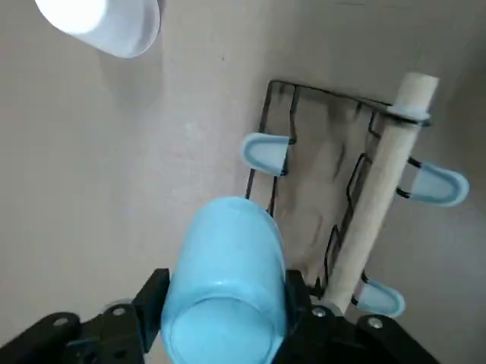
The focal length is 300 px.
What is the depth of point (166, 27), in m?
0.283
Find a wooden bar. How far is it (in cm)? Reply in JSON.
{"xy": [380, 182], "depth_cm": 12.6}
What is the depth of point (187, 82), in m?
0.297
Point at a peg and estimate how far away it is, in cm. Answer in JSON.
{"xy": [265, 151], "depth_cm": 15.3}
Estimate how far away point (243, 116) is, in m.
0.303
